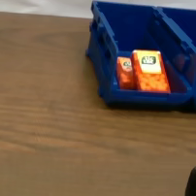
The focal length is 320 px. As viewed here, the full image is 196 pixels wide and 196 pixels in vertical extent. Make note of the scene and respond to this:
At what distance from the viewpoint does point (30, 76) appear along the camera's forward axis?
16.58 inches

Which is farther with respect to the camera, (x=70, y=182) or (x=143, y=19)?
(x=143, y=19)

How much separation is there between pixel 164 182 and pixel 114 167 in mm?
49

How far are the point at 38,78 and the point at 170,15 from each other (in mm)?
234

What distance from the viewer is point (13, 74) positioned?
0.417 metres

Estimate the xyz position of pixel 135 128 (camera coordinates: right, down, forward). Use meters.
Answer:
(0.040, 0.034, 0.384)

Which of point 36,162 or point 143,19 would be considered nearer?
point 36,162

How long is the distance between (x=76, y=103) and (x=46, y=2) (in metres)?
0.266

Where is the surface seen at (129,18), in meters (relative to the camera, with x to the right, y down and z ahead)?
(0.047, -0.123, 0.500)

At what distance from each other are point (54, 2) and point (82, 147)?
0.337 metres

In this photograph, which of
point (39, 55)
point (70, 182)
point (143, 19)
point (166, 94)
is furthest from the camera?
point (143, 19)

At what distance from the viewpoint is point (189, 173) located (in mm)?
348

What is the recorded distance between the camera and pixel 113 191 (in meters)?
0.305

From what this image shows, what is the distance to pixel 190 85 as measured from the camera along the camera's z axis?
39.9 cm

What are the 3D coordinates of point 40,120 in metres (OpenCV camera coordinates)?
(-0.066, 0.026, 0.356)

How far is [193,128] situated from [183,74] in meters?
0.065

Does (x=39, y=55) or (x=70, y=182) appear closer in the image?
(x=70, y=182)

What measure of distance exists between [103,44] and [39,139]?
6.12 inches

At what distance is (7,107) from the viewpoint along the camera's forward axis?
0.361m

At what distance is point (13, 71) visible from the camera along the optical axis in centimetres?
42.1

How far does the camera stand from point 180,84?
1.336ft

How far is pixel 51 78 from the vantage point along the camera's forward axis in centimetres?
42.8

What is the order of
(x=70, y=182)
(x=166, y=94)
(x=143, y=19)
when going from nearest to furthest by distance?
(x=70, y=182) → (x=166, y=94) → (x=143, y=19)
